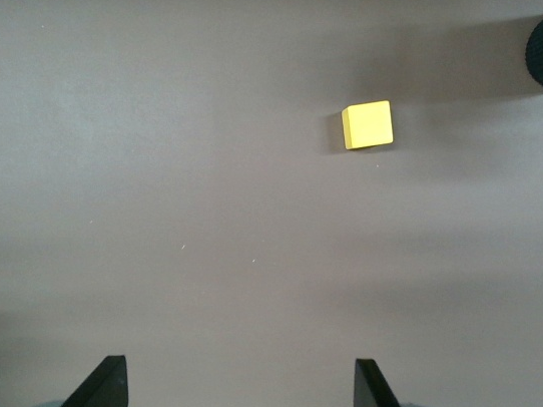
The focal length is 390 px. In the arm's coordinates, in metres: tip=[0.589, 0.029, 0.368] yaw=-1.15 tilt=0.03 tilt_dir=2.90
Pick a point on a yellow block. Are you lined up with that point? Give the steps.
Yellow block: at (366, 120)
Spot straight below the gripper: (263, 233)
Offset right in the image ~ 0.125 m
Offset up in the image ~ 0.141 m
Image right, in the arm's axes = (cos(yaw), sin(yaw)) = (cos(-1.15), sin(-1.15)) = (0.408, -0.913)
Image up, in the arm's axes = (-sin(yaw), cos(yaw)) = (0.913, 0.408)
Move = offset right * image right + offset up * image up = 0.125 * (0.408, -0.913) + 0.141 * (0.913, 0.408) = (0.180, -0.057) m
New position = tip + move = (0.589, 0.029) + (0.180, -0.057) = (0.769, -0.028) m
Length of the move = sqrt(0.180**2 + (-0.057)**2) = 0.189 m
Lined up (within 0.02 m)? 0.189 >= 0.02, so no
